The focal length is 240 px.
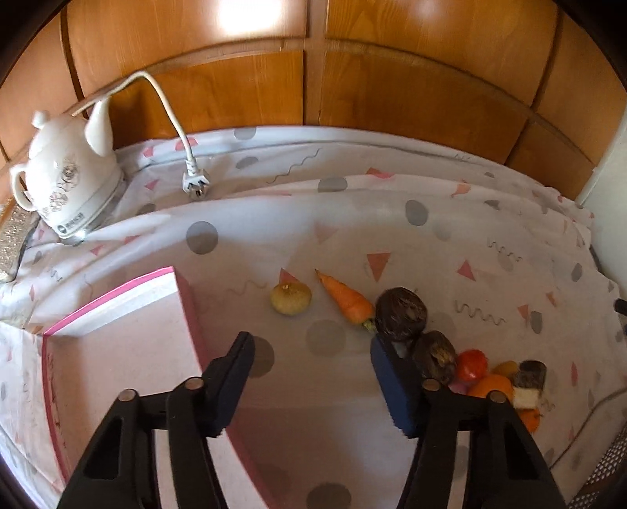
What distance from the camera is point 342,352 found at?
0.565ft

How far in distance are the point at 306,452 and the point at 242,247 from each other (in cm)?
17.7

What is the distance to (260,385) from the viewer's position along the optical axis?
154 millimetres

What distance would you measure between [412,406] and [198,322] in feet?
0.536

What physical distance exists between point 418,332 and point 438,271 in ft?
0.279

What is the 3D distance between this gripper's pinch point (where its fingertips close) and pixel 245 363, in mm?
45

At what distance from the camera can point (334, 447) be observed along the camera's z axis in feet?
0.437

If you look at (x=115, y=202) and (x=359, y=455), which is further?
(x=115, y=202)

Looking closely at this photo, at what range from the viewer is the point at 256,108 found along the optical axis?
0.275 metres

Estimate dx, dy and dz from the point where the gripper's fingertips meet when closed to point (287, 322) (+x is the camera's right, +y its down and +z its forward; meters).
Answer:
(-0.018, 0.004, 0.051)

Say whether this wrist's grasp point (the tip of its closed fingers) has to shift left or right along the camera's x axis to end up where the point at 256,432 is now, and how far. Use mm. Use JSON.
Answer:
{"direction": "left", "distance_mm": 38}

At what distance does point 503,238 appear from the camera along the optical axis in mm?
250

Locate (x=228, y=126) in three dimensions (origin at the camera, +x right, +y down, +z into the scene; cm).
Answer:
(-12.3, -21.6, 29.3)

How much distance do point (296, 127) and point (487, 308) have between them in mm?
328

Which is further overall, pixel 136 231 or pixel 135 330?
pixel 136 231

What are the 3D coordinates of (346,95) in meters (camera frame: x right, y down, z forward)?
(0.048, -0.245, 0.264)

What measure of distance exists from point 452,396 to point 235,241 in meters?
0.202

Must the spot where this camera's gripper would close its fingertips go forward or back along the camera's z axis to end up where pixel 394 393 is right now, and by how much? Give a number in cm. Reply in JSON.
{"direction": "back", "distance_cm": 5.2}

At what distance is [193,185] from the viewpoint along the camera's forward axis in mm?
237

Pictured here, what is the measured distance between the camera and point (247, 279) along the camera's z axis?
0.198 meters

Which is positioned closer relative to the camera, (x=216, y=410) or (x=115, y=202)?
(x=216, y=410)

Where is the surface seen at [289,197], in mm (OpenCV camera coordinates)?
(-21, -71, 220)

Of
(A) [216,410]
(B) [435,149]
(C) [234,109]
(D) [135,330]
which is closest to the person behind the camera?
(A) [216,410]

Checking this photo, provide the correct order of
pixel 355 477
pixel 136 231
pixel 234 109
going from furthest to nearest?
pixel 234 109 → pixel 136 231 → pixel 355 477

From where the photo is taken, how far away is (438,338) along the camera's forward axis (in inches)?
6.17

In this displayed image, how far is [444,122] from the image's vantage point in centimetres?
28.2

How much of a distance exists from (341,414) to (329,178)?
21.2 centimetres
